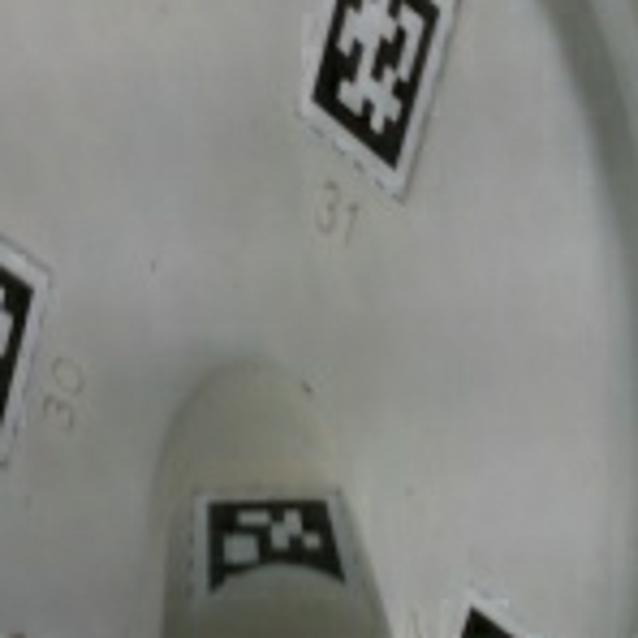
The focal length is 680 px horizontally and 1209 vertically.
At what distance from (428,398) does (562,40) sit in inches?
1.96

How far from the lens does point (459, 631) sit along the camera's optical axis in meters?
0.162

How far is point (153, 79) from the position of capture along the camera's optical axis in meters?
0.132

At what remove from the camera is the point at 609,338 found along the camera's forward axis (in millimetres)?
157

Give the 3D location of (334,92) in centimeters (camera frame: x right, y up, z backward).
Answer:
(0.3, 2.6, -13.9)

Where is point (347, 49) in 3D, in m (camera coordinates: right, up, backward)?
(0.006, 0.031, -0.139)

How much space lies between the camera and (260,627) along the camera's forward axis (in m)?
0.085

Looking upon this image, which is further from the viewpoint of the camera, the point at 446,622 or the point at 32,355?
the point at 446,622

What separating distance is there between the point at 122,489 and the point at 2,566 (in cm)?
2.7

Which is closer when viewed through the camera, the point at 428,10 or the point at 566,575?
the point at 428,10

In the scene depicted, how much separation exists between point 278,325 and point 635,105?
77mm

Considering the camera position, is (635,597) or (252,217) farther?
(635,597)

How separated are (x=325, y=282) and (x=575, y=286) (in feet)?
0.183

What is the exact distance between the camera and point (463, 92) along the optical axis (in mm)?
144

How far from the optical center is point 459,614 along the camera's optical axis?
0.161m

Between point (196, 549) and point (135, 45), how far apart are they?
6.0cm

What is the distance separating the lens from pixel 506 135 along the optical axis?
14.7 cm

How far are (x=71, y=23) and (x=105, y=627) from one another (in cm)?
7.2

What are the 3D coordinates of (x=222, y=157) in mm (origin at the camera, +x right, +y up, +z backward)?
(-20, 18, -137)

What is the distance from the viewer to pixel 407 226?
0.479 ft

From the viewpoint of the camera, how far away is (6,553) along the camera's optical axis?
139mm
